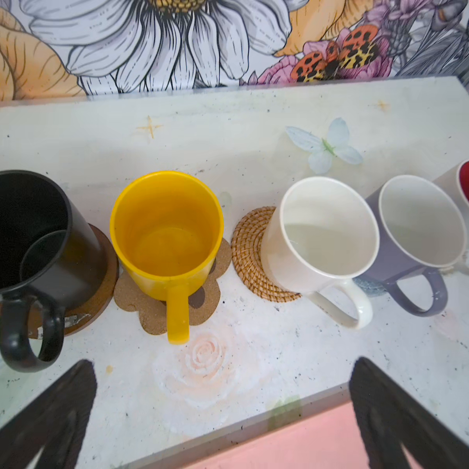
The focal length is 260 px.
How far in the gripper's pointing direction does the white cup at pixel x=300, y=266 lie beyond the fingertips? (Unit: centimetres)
Close to 10.2cm.
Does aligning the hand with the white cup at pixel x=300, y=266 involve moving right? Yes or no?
Yes
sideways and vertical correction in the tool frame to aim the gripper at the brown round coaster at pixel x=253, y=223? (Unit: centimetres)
Move 3.8cm to the right and 5.0cm down.
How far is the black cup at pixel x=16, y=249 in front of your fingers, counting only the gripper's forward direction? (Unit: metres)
Estimated 0.142m.
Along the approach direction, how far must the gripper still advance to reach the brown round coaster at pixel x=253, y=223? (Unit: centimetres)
Estimated 22.0cm.
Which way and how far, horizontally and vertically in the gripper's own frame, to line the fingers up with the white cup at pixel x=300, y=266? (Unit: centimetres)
It's 5.9cm to the right and 2.6cm down in the gripper's frame.
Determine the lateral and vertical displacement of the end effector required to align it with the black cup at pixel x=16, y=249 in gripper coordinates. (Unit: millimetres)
Shift 182mm to the left and 35mm down.
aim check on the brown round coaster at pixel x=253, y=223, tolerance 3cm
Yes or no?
No
